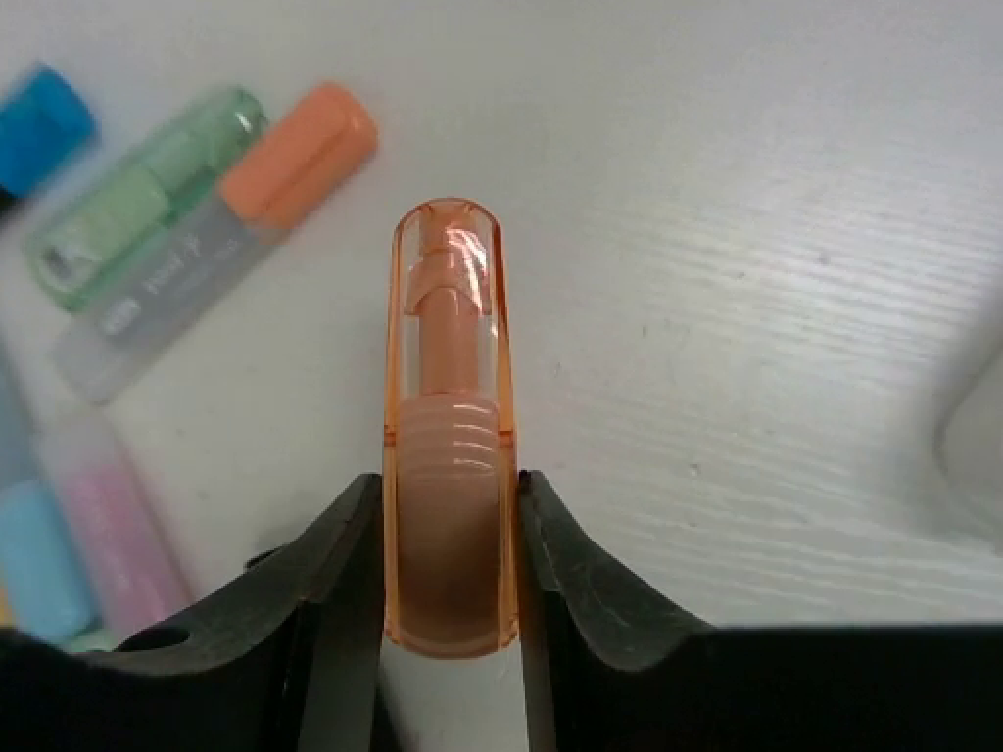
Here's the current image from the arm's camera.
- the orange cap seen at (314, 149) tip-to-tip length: 1.8 inches
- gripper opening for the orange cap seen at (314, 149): 0.9 inches
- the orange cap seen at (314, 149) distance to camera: 8.3 inches
